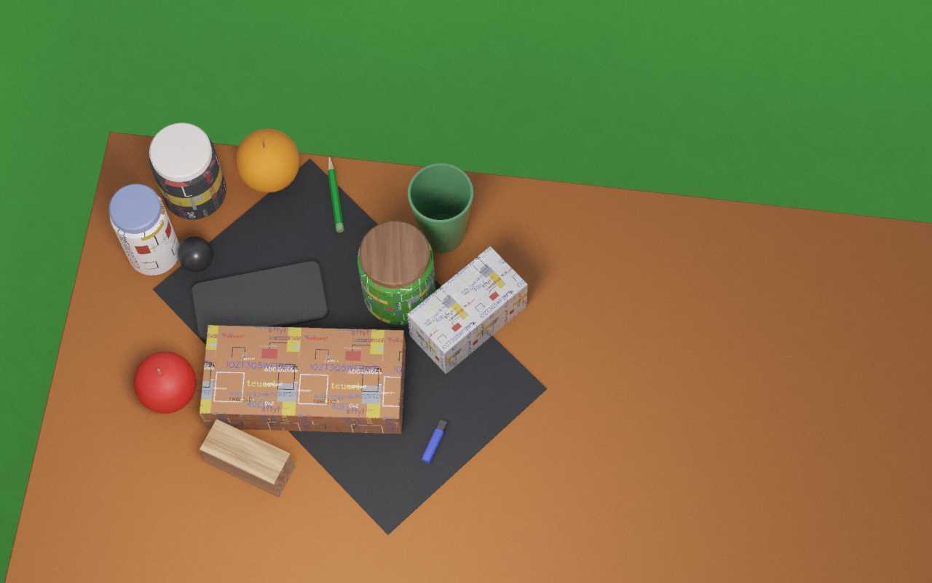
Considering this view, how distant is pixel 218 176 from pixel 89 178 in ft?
2.715

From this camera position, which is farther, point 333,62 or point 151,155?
point 333,62

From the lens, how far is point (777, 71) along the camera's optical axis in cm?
290.5

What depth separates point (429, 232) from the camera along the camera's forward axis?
2.045 metres

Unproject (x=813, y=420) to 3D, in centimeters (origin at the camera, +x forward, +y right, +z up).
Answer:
(202.2, 40.3, -15.0)

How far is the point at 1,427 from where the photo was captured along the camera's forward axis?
2683mm

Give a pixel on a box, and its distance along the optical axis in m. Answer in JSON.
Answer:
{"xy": [467, 310], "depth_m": 2.002}

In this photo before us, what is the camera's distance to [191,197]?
6.786ft

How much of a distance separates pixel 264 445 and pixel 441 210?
0.370 m

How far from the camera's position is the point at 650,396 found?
2.036 metres

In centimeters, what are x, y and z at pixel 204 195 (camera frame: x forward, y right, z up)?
(207.9, -31.1, 11.4)

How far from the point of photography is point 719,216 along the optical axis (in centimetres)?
212.4

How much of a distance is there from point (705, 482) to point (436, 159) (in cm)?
101.2

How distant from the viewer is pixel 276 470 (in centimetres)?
195.2

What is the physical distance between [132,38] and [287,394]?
1.163m

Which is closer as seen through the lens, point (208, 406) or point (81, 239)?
point (208, 406)

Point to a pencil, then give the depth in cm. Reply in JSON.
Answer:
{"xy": [335, 197], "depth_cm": 212.8}

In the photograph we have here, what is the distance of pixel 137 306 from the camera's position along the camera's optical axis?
2.089 metres
